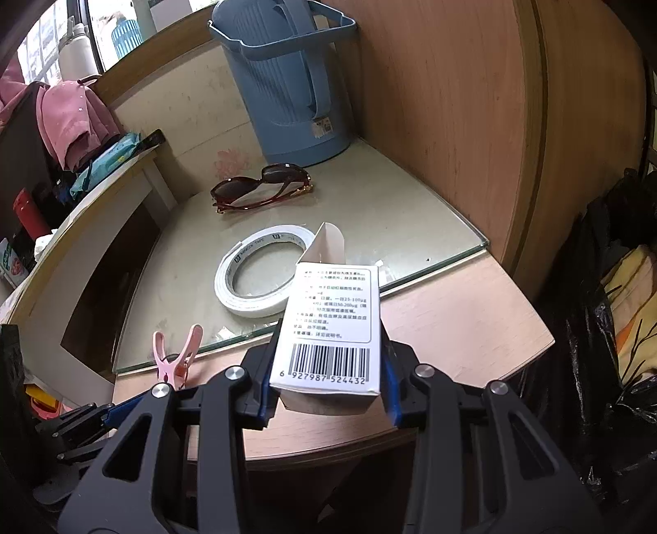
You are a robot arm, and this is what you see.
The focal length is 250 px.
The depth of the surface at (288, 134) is 33.7 cm.
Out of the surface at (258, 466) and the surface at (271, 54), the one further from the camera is the surface at (271, 54).
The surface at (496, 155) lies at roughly 13.7 cm from the camera.
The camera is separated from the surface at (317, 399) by 7.9 cm.
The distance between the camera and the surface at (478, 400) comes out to 6.5 cm.
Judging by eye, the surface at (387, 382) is 8.0 cm from the camera.
